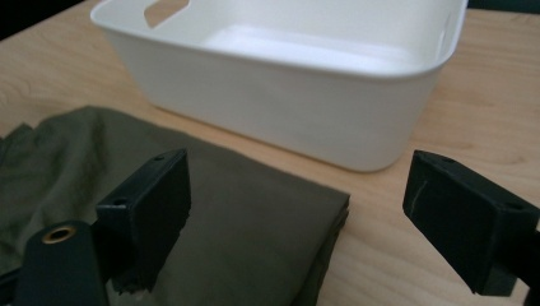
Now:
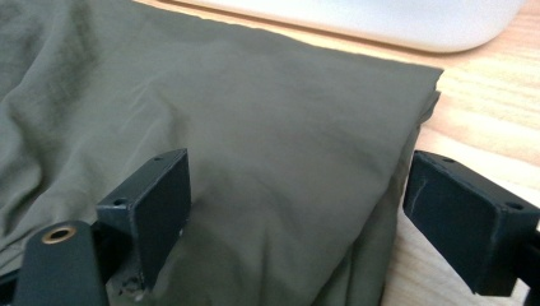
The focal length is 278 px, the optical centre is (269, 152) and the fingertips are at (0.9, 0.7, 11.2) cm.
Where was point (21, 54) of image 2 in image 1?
[49, 166]
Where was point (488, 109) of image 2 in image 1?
[386, 217]
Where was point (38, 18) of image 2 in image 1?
[66, 136]
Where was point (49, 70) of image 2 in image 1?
[69, 180]
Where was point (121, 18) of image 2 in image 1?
[128, 134]
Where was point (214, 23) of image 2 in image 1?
[197, 142]
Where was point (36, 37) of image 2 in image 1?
[62, 152]
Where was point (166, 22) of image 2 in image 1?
[161, 137]
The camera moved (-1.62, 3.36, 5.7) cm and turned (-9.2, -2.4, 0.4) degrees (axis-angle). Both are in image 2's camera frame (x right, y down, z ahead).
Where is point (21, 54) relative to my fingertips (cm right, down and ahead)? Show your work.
Match in image 1: (49, 166)
Lens distortion: small
Without the rotation = (49, 166) rotated by (9.2, 2.4, -0.4) degrees = (66, 123)
Shift in y = 123 - 54 = 69 px
Pixels from centre = 123 - 152 = -29 px
Depth = (focal length × move down - pixels from centre × move ahead) / shift = (278 × 3.36 - (-29) × 5.7) / 69 = (934.08 - (-165.3)) / 69 = 1099.38 / 69 = 15.9 cm
Right of the camera ≈ -14.4 cm
Down from the camera ≈ -5.7 cm
Offset = (right, down, depth) - fingertips = (-14.4, -5.7, 15.9) - (0.9, 0.7, 11.2) = (-15.3, -6.4, 4.7) cm
Between the fingers? no
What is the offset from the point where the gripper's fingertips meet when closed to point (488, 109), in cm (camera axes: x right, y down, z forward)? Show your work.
Match in image 1: (386, 217)
Lens distortion: small
Without the rotation = (386, 217) rotated by (9.2, 2.4, -0.4) degrees = (397, 171)
Shift in x = 397 - 488 = -91 px
Pixels from centre = 397 - 269 = 128 px
Depth = (focal length × move right - pixels from centre × move ahead) / shift = (278 × (-1.62) - 128 × 5.7) / (-91) = (-450.36 - 729.6) / (-91) = -1179.96 / (-91) = 13.0 cm
Right of the camera ≈ 10.4 cm
Down from the camera ≈ -2.1 cm
Offset = (right, down, depth) - fingertips = (10.4, -2.1, 13.0) - (0.9, 0.7, 11.2) = (9.5, -2.8, 1.8) cm
Between the fingers? no
